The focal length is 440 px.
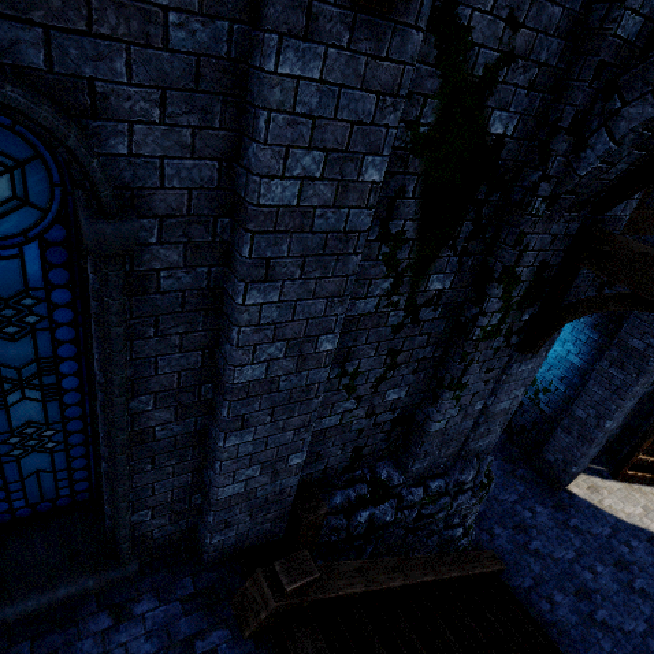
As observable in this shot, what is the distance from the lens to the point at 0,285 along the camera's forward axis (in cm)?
286

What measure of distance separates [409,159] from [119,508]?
12.4 ft

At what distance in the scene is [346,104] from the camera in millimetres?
2699

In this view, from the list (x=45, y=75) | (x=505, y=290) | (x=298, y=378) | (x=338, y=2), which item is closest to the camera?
(x=45, y=75)

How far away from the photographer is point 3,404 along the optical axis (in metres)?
3.34

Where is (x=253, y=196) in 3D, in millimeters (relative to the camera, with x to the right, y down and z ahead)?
(-469, -827, 2728)

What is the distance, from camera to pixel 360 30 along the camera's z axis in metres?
2.49

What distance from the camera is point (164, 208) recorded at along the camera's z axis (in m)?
2.73

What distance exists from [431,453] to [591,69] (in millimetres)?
4695

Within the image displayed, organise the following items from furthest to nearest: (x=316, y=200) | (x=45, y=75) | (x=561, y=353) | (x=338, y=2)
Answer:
1. (x=561, y=353)
2. (x=316, y=200)
3. (x=338, y=2)
4. (x=45, y=75)

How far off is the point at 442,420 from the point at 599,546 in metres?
7.33

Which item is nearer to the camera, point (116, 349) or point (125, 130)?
point (125, 130)

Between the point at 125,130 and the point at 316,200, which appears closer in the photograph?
the point at 125,130

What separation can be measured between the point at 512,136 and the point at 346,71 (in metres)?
2.13

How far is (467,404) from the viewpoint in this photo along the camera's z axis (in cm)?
596

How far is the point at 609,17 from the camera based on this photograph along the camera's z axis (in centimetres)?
361

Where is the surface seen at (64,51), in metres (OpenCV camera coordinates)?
(-1.30, -1.36, 2.05)

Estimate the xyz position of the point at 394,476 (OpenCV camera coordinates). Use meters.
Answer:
(0.93, 2.10, 6.26)

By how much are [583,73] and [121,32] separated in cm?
366

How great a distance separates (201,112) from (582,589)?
1106 centimetres

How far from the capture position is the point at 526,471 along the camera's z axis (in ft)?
38.7

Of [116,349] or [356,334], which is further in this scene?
[356,334]

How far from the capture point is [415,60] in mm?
2815
